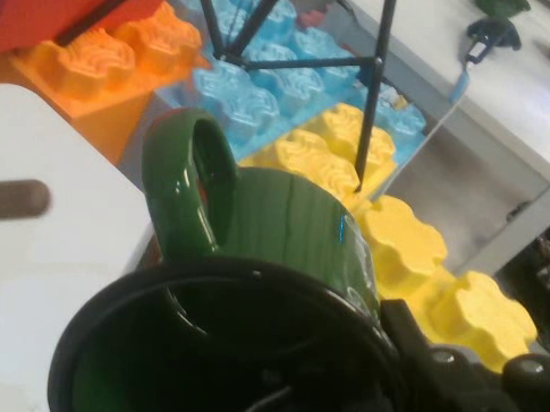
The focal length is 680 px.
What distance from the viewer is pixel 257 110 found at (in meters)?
1.04

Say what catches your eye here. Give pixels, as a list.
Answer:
- green mug (287, 233)

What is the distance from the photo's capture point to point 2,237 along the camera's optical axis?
1.725 ft

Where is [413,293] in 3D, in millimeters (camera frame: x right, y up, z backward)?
(197, -126, -982)

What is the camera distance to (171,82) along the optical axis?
102.9 centimetres

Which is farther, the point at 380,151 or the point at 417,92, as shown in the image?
the point at 417,92

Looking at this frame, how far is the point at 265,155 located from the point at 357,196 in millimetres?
173

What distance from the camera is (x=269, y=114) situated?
1051mm

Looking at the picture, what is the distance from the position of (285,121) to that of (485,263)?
71.1 centimetres

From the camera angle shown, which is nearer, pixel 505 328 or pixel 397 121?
pixel 505 328

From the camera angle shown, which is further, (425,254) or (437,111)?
(437,111)

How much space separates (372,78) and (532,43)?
105.8cm

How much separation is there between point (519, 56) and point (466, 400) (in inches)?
71.56

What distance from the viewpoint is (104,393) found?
16.5 centimetres

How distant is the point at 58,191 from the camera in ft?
1.93

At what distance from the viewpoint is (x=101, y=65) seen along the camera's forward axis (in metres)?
0.88

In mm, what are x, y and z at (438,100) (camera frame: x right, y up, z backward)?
(339, 220, -1450)

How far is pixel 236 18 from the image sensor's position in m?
1.16
